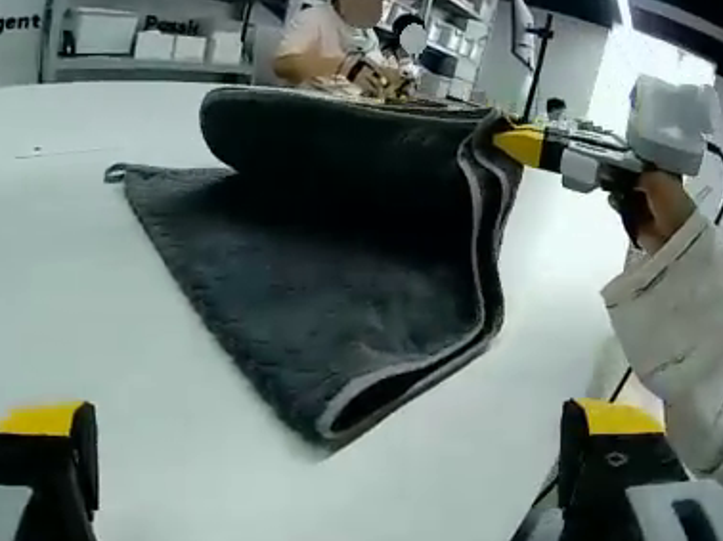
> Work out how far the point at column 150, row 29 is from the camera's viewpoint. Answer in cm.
237.4 centimetres
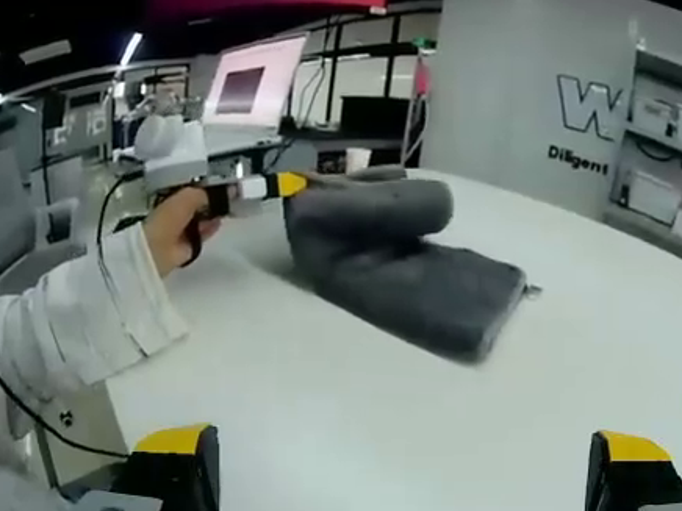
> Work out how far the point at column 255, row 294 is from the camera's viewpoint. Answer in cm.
36.2 centimetres
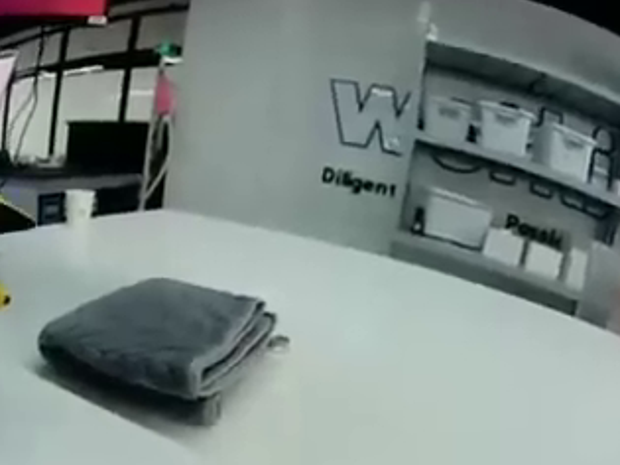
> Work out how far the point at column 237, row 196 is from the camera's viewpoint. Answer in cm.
295.7 centimetres
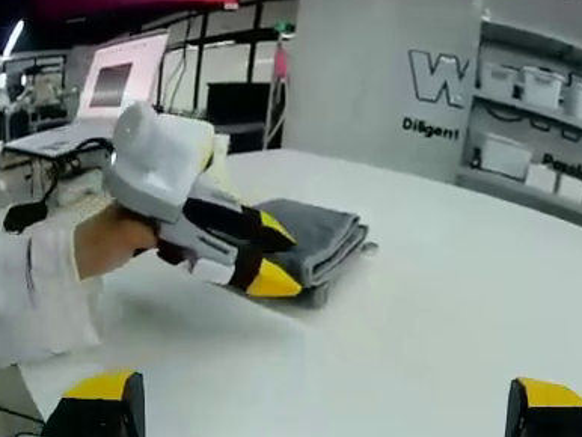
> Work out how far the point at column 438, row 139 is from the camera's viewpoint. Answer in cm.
241.5 centimetres
